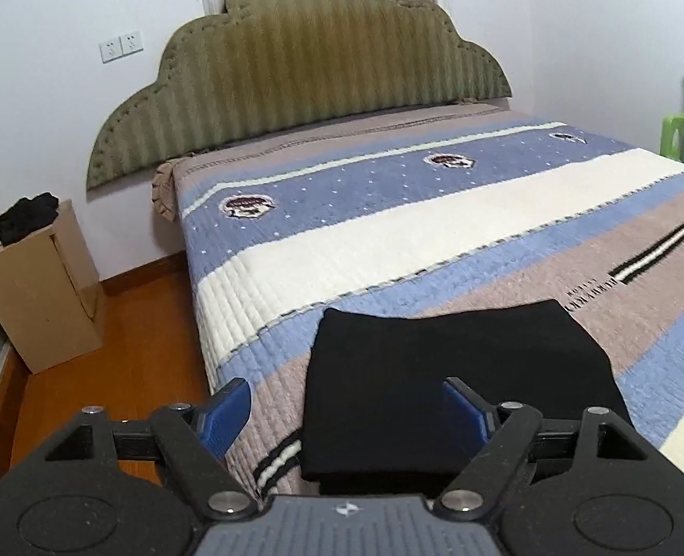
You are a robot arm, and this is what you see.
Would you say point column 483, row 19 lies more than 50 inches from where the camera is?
Yes.
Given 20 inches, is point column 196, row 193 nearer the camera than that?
No.
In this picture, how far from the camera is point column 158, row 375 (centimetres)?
Approx. 115 centimetres.
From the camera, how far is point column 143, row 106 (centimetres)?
Approx. 131 centimetres.
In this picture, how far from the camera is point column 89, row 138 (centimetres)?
Approx. 130 centimetres.
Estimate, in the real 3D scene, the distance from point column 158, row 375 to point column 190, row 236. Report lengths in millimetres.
Approx. 578 millimetres.
